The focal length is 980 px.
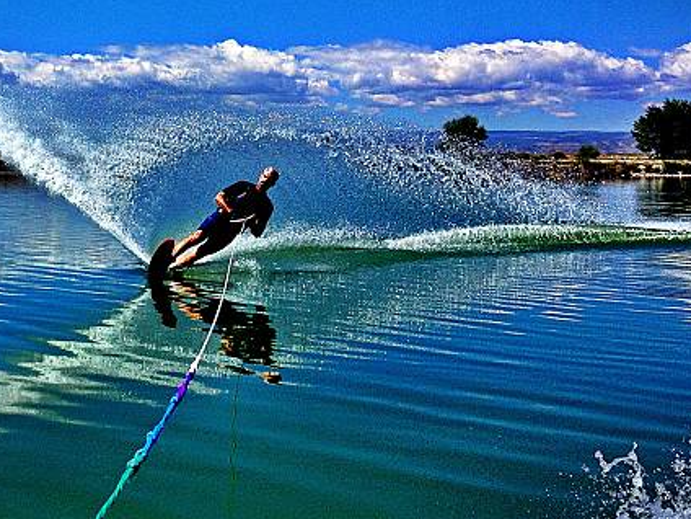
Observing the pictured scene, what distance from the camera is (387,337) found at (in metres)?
9.50

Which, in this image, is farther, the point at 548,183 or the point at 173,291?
the point at 548,183

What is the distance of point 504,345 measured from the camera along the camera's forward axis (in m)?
9.21

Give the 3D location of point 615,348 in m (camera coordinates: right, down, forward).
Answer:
(2.49, 0.82, 9.24)

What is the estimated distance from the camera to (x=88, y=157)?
55.5 ft

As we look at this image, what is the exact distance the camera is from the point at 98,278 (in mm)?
13609

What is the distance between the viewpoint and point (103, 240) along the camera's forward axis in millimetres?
19120

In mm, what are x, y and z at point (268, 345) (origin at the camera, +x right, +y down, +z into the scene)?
(-720, 795, 9129)

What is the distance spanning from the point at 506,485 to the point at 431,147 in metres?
18.7

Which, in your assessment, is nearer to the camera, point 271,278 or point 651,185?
point 271,278

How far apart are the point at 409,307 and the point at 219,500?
654cm

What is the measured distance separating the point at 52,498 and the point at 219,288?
813cm

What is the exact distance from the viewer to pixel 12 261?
1518 cm

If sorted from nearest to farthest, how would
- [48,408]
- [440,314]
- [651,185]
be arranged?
[48,408], [440,314], [651,185]

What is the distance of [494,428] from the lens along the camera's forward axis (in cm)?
639

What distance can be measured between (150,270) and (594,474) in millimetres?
9350

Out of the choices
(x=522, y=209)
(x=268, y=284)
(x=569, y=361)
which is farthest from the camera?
(x=522, y=209)

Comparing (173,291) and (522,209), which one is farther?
(522,209)

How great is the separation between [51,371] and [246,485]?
3.13 meters

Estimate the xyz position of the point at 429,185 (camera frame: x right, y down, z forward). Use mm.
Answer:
(1991, -1764, 23519)

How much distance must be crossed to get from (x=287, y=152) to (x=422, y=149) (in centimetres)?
472

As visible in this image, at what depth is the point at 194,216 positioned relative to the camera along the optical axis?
16.6 meters

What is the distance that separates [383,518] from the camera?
15.9ft
